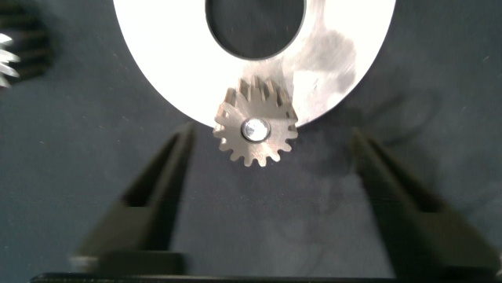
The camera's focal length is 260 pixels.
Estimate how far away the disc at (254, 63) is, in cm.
14.3
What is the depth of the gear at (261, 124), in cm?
12.0
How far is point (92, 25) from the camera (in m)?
0.134
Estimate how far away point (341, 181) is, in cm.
18.4
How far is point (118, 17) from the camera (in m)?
0.128
